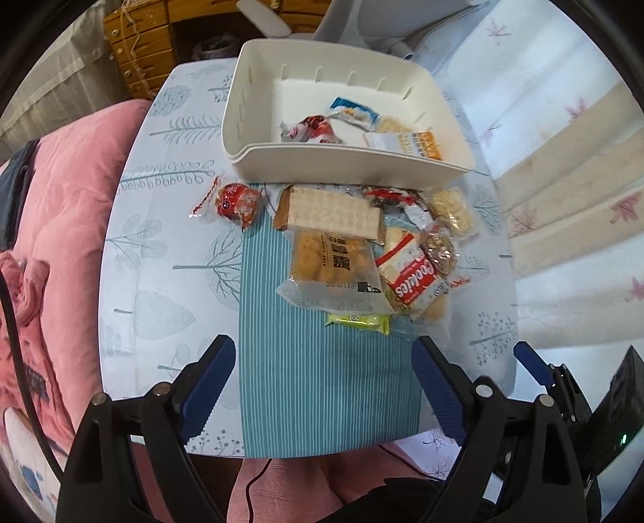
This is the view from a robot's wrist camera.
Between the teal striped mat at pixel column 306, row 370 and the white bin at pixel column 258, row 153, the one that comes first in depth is the white bin.
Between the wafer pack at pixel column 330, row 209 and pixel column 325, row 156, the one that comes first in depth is pixel column 325, row 156.
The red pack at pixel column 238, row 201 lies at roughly 25.1 centimeters from the camera.
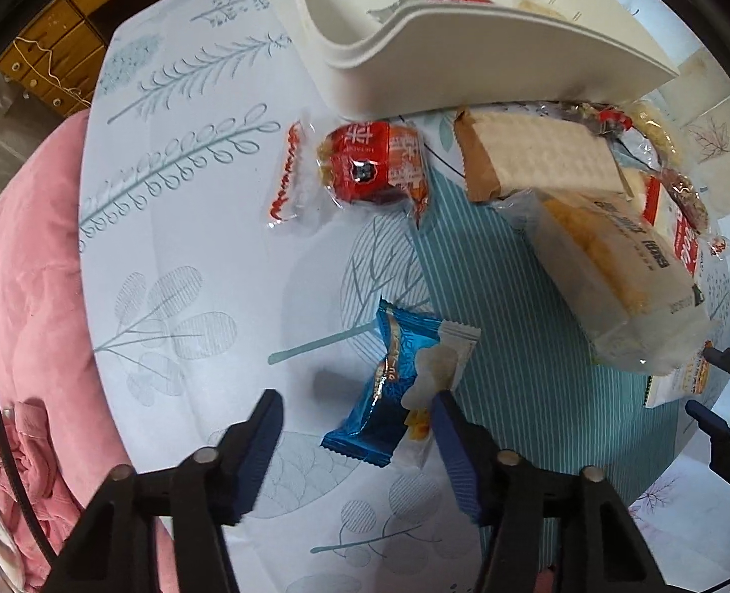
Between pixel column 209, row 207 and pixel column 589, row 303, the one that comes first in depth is pixel column 589, row 303.
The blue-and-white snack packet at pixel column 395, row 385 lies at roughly 12.7 centimeters from the camera.
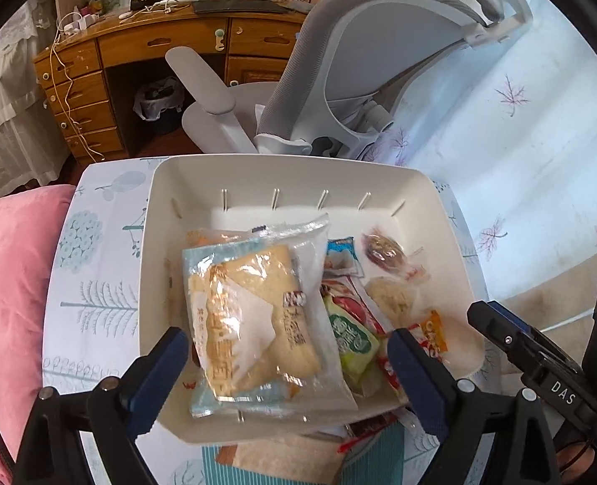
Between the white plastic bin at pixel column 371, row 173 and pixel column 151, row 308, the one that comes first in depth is pixel column 151, row 308.
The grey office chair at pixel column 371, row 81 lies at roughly 45.9 centimeters from the camera.
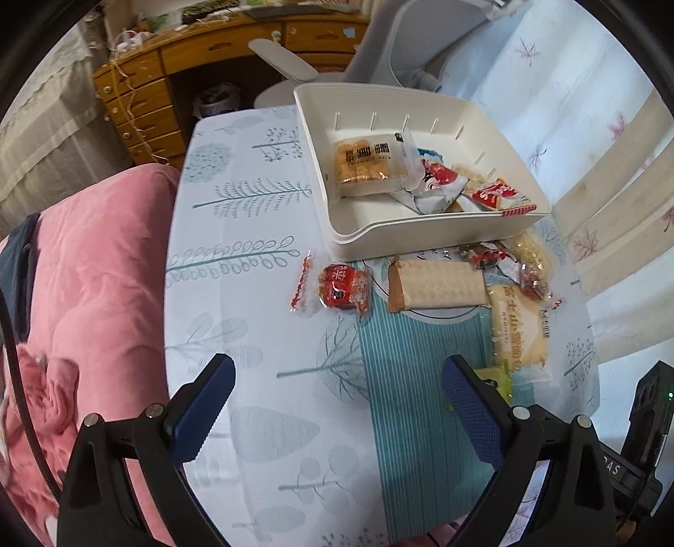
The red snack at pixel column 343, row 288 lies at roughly 24.0 centimeters from the camera.
